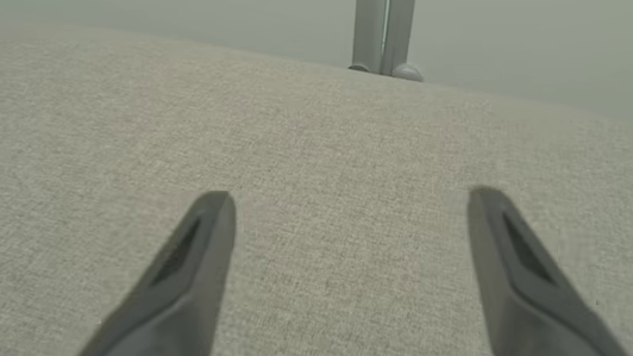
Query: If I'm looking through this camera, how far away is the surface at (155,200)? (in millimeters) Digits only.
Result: 283
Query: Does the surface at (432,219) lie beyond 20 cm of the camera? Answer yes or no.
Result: yes
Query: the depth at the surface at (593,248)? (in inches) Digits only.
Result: 10.8
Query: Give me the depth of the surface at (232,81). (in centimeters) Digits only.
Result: 40.4
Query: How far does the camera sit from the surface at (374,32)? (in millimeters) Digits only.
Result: 736
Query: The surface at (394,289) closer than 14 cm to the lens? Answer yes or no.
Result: no
